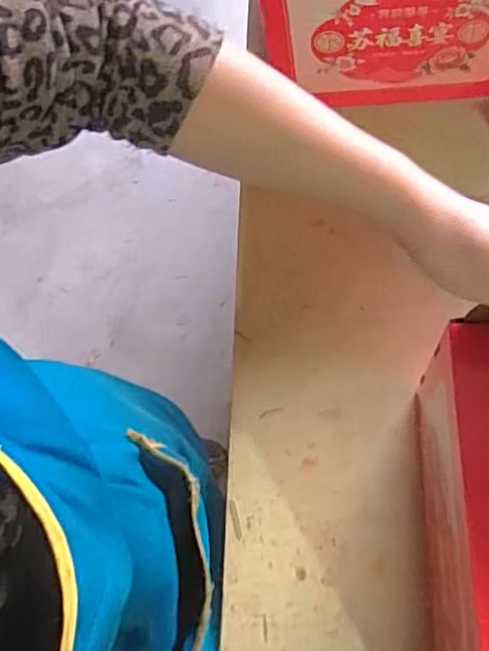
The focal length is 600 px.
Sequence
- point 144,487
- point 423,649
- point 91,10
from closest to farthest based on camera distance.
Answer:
point 91,10
point 144,487
point 423,649

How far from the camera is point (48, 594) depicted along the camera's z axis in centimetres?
28.8

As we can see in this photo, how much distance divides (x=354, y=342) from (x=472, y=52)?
1.311 feet

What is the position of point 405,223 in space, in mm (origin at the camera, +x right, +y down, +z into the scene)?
(98, -63, 349)

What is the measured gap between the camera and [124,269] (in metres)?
1.573

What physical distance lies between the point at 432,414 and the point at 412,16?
0.450 metres

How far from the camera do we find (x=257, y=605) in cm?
66.7

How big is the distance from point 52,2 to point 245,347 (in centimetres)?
50.2

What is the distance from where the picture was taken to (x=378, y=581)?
2.157 feet

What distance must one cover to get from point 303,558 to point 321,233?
0.358 meters

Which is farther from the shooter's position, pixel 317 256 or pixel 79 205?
pixel 79 205

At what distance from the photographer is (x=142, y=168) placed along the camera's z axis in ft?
5.292

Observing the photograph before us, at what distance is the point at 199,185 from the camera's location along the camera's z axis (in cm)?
157.0

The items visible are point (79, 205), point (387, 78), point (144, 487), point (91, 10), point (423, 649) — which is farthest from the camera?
point (79, 205)

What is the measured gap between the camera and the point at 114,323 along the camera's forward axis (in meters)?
1.531

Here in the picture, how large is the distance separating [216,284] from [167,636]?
1067 millimetres

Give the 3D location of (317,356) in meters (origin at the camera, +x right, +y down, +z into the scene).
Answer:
(0.089, 0.030, 0.722)

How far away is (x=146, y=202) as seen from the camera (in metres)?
1.604

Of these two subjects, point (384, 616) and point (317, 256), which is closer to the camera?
point (384, 616)

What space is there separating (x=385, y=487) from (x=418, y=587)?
9.4 cm

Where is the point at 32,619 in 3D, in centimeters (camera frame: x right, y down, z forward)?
(-8.2, 11.3, 28.3)

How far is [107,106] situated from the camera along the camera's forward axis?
32.3 centimetres
